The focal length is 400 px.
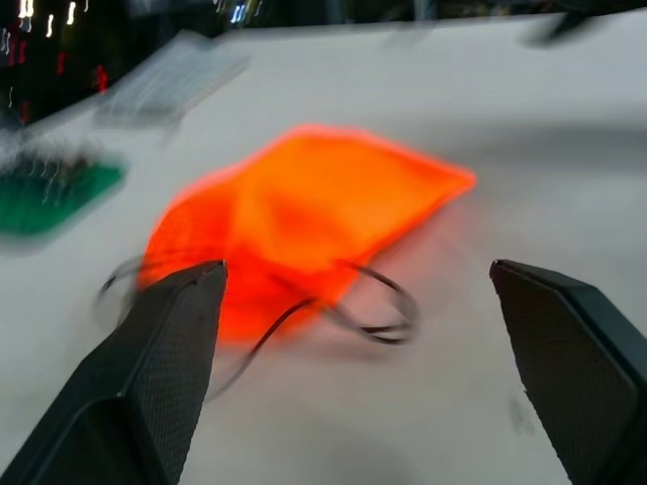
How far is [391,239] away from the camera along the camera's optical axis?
0.649 ft

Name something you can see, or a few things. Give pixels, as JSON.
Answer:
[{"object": "pouch", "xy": [303, 213]}]

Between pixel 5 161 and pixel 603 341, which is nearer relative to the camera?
pixel 603 341

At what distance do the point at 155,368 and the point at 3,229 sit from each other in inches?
12.93

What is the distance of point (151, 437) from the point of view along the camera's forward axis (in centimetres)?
6.1

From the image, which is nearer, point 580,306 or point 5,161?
point 580,306

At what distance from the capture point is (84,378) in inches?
2.35

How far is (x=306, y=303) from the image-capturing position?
175mm

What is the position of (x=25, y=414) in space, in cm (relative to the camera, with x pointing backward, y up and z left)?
(-17.0, -7.4, 12.9)

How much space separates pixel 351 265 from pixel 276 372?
0.186 ft

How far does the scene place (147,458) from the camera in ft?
0.202

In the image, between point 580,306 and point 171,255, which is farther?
point 171,255

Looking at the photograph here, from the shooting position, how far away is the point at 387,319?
6.90 inches

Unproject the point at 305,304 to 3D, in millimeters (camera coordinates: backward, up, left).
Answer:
(-176, -27, 8)

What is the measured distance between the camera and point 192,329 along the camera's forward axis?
7.9 cm

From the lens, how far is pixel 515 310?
91 millimetres

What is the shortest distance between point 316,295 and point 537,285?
0.105 metres

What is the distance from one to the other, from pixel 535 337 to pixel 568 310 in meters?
0.013
